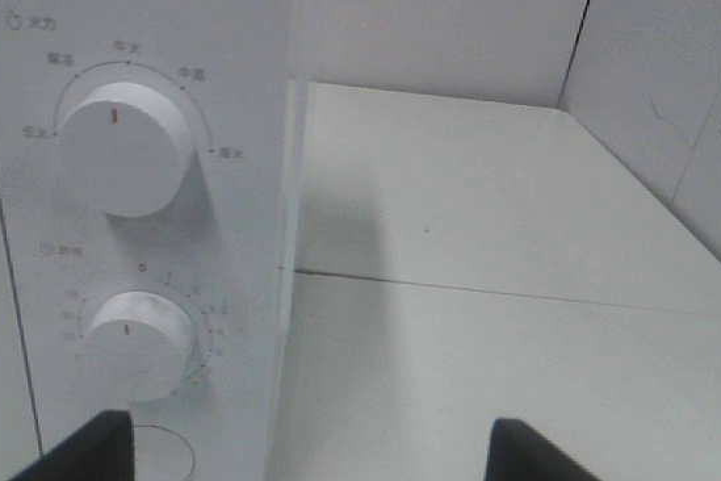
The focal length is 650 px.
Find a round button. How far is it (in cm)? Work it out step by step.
Pixel: (128, 149)
Edges: (93, 207), (154, 91)
Span in pixels = sqrt((154 - 93)^2 + (207 - 91)^2) = 131 px
Real span ≈ 4.0 cm
Distance from the camera = focal length * real span / span in pixels = 650 * 4.0 / 131 = 19.8 cm
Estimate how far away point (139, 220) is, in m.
0.221
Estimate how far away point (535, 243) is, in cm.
60.7
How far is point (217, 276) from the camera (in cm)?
23.1
